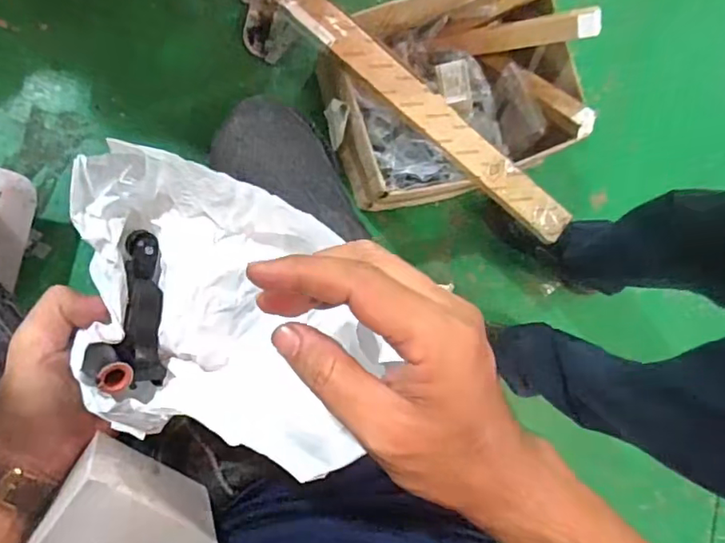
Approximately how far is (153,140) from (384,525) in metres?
0.973

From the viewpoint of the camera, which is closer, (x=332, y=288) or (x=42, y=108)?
(x=332, y=288)

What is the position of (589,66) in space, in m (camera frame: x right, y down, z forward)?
(0.499, -0.451, 1.294)

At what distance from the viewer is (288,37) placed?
1.099 m

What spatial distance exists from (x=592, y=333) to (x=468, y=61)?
64.7 centimetres

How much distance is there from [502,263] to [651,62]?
51.2 centimetres

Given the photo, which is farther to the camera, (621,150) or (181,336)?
(621,150)

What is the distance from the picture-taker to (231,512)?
37.7 centimetres

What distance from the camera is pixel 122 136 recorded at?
3.590 feet

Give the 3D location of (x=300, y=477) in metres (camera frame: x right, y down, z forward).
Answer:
(-0.027, 0.092, 0.250)

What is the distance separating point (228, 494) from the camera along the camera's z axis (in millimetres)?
386

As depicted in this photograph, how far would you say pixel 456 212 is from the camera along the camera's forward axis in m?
1.171

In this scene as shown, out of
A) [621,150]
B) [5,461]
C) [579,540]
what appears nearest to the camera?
[579,540]

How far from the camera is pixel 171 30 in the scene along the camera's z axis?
1.144 metres

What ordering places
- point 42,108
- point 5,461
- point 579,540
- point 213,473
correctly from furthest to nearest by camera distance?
point 42,108 → point 213,473 → point 5,461 → point 579,540

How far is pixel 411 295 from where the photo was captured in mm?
235

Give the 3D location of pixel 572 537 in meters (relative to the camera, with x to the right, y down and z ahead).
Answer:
(0.094, 0.120, 0.258)

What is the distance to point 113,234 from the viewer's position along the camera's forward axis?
0.322 metres

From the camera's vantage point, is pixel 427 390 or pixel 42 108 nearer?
pixel 427 390

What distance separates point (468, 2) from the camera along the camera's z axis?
3.425ft

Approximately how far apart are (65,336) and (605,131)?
127.2cm

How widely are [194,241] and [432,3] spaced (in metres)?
0.878

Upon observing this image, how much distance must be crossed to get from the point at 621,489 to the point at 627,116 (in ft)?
2.599
